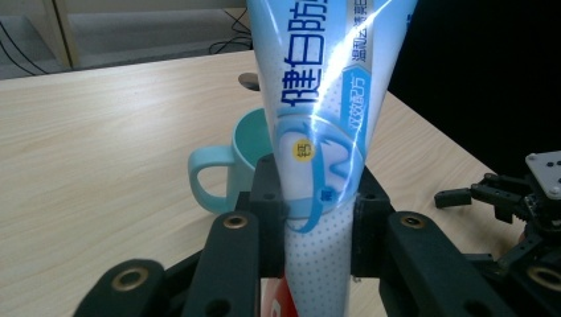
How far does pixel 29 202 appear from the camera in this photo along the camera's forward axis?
0.231 metres

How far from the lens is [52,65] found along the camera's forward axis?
133.5 centimetres

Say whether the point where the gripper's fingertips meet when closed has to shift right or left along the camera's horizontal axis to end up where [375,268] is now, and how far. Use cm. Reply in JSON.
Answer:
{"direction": "right", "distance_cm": 1.8}

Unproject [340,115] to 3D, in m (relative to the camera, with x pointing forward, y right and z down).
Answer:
(0.079, 0.016, -0.012)

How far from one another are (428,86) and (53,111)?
2.820 feet

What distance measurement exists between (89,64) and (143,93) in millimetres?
1376

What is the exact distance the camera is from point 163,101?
0.359 metres

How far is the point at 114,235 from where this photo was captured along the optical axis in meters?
0.232

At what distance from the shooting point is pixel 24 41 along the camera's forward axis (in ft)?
4.544

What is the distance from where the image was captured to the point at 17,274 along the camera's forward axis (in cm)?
19.8

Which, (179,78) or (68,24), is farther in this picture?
(68,24)

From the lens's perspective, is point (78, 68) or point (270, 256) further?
point (78, 68)

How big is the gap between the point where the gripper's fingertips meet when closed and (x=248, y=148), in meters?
0.144

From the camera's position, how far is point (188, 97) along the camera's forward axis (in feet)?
1.242

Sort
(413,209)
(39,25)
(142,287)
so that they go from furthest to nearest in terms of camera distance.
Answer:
(39,25), (413,209), (142,287)

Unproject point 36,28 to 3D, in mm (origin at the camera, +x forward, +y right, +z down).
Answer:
(1443, -1236, -661)

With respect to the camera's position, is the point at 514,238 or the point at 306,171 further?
the point at 514,238

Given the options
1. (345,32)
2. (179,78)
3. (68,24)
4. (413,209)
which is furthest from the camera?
(68,24)

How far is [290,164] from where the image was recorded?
81mm

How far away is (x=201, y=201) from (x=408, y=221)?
0.181m

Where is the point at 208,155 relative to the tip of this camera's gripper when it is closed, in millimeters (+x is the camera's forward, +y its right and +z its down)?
(85, -59, -10)

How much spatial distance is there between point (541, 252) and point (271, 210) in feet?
1.053

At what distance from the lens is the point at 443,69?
2.559 feet

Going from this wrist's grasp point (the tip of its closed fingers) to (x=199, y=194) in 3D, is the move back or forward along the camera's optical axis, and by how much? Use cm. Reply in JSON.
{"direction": "forward", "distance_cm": 10.6}

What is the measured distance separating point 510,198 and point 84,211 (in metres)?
0.421

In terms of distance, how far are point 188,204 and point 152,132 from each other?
0.102 meters

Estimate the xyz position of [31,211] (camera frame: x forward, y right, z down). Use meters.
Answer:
(0.227, -0.199, 0.042)
